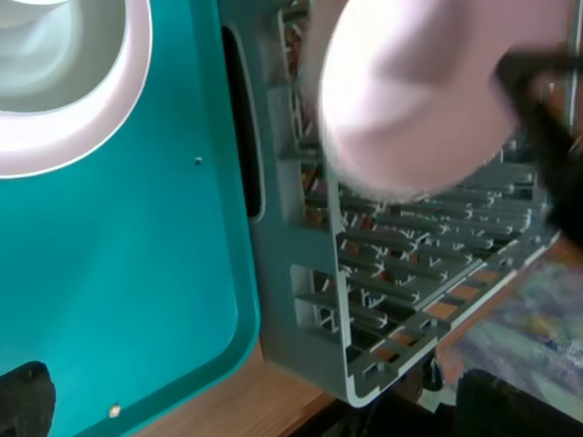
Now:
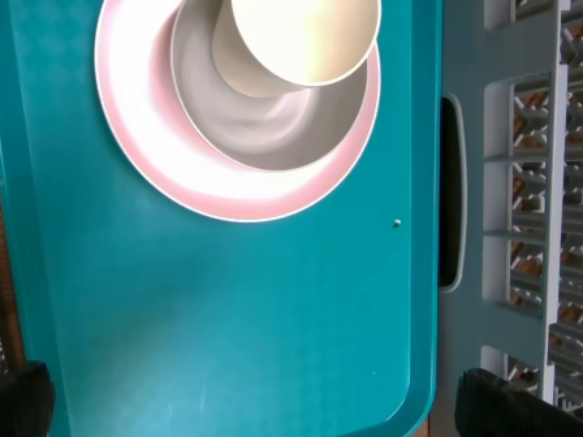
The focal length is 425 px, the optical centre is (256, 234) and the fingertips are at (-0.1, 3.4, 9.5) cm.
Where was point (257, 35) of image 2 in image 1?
out of view
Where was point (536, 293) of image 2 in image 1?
[325, 209]
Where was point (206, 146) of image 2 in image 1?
out of view
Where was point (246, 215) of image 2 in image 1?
[25, 168]
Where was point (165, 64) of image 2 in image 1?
out of view
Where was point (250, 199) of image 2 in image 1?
[28, 149]
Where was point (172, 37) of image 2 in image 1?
out of view
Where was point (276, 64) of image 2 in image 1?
out of view
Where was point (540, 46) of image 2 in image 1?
out of view
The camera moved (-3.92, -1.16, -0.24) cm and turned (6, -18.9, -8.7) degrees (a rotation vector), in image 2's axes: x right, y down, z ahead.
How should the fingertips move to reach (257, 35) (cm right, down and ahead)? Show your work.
Match in image 1: out of view, so can't triangulate
Estimated depth: about 18.8 cm
Right of the camera = (x - centre x) * depth / focal length = (257 - 256) * 18.8 / 425 = 0.0 cm
Down from the camera = (y - centre y) * depth / focal length = (35 - 234) * 18.8 / 425 = -8.8 cm
From the fingertips = (right, down, depth) - fingertips = (0.0, -8.8, 18.8) - (-0.1, 3.4, 9.5) = (0.1, -12.2, 9.3) cm
If I closed now, would that point be between the fingertips? no
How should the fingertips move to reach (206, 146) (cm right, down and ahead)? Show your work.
Match in image 1: out of view, so can't triangulate
Estimated depth: about 27.4 cm
Right of the camera = (x - centre x) * depth / focal length = (206 - 256) * 27.4 / 425 = -3.2 cm
Down from the camera = (y - centre y) * depth / focal length = (146 - 234) * 27.4 / 425 = -5.7 cm
From the fingertips = (right, down, depth) - fingertips = (-3.2, -5.7, 27.4) - (-0.1, 3.4, 9.5) = (-3.1, -9.1, 17.9) cm
If I closed now, would that point be between the fingertips? no
